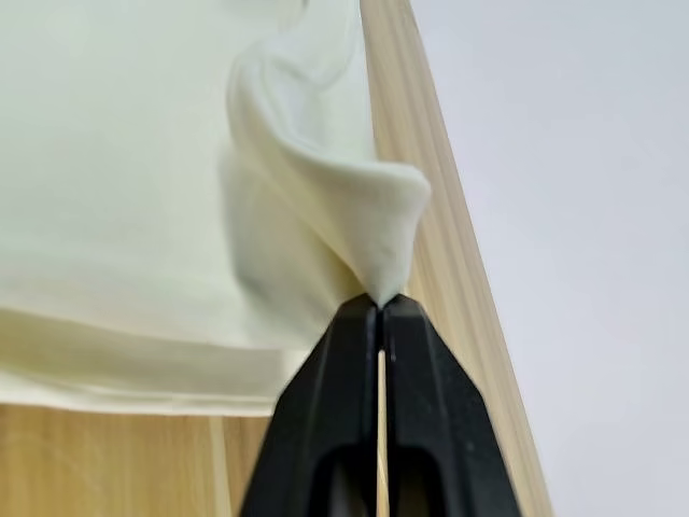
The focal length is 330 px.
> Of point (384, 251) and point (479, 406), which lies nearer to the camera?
Point (479, 406).
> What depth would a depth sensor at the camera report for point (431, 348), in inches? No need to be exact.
Approx. 3 in.
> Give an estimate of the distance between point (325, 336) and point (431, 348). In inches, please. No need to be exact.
Approx. 1 in.
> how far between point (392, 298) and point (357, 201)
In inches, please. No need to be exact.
Approx. 1 in.
